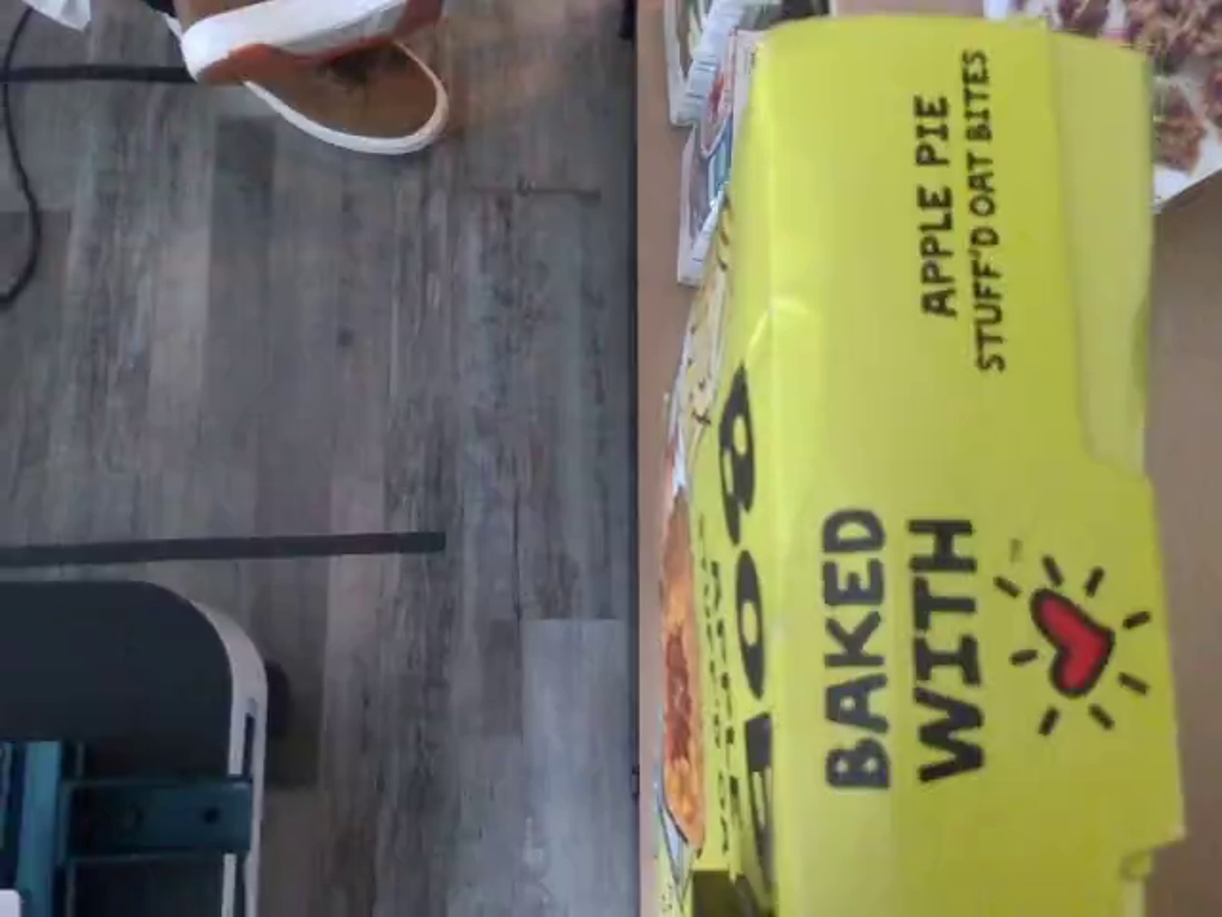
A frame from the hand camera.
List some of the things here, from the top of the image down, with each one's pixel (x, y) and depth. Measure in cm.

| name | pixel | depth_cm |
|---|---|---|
| brown white shoe | [384, 98] | 109.2 |
| food box | [707, 151] | 94.1 |

